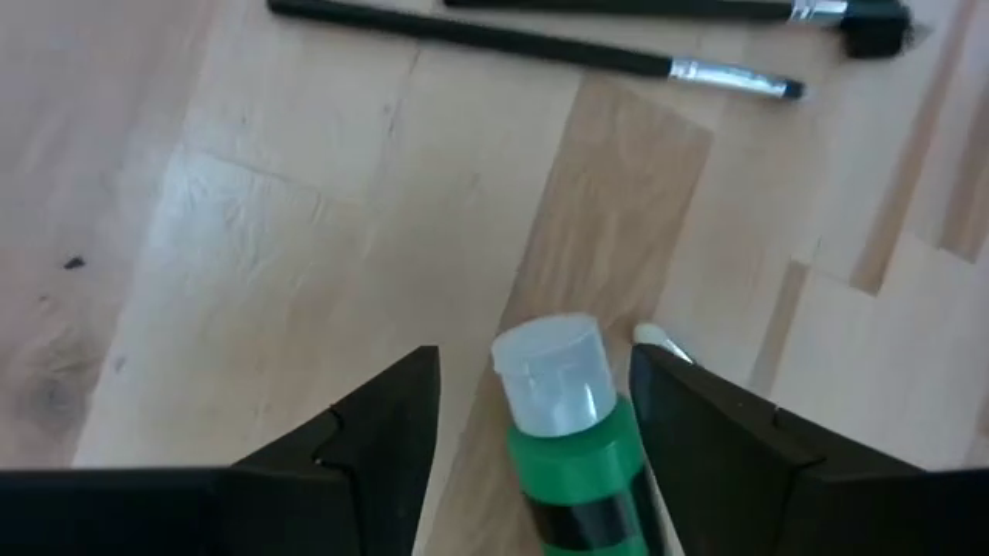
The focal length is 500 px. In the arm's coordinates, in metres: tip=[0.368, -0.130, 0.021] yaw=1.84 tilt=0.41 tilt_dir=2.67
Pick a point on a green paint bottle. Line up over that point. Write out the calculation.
Green paint bottle: pixel (575, 445)
Where the gripper would land: (542, 369)
Error right in the image ≈ 0.008 m
Error up in the image ≈ -0.018 m
Image right, in the arm's axes = (cos(yaw), sin(yaw)) = (cos(1.84), sin(1.84)) = (-0.266, 0.964)
Image up, in the arm's axes = (-sin(yaw), cos(yaw)) = (-0.964, -0.266)
Move = error right × image right + error up × image up = 0.008 × (-0.266, 0.964) + (-0.018) × (-0.964, -0.266) = (0.015, 0.013) m
Goal = tip + move = (0.368, -0.130) + (0.015, 0.013) = (0.383, -0.117) m
Distance to move = √(0.015² + 0.013²) = 0.01985 m
Lined up before the move (within 0.02 m)? 0.01985 < 0.02, so yes
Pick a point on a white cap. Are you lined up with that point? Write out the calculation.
White cap: pixel (550, 360)
Where the gripper would land: (542, 369)
Error right in the image ≈ 0.002 m
Error up in the image ≈ 0.001 m
Image right, in the arm's axes = (cos(yaw), sin(yaw)) = (cos(1.84), sin(1.84)) = (-0.266, 0.964)
Image up, in the arm's axes = (-sin(yaw), cos(yaw)) = (-0.964, -0.266)
Move = error right × image right + error up × image up = 0.002 × (-0.266, 0.964) + 0.001 × (-0.964, -0.266) = (-0.001, 0.002) m
Goal = tip + move = (0.368, -0.130) + (-0.001, 0.002) = (0.367, -0.128) m
Distance to move = √((-0.001)² + 0.002²) = 0.002 m
Lined up (within 0.02 m)? 0.002 < 0.02, so yes
